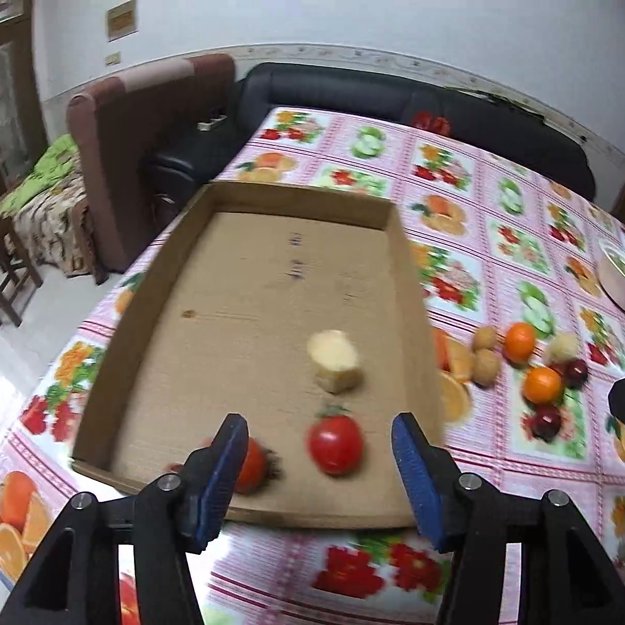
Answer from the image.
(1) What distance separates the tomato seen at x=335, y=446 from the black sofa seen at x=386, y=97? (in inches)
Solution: 58.9
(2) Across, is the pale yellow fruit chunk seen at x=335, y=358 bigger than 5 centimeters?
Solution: no
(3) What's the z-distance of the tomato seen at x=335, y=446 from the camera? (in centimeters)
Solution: 16.2
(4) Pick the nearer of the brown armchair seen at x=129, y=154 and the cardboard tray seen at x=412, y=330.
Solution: cardboard tray
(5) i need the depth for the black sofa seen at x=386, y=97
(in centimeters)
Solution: 109.9
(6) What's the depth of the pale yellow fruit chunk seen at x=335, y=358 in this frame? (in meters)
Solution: 0.196
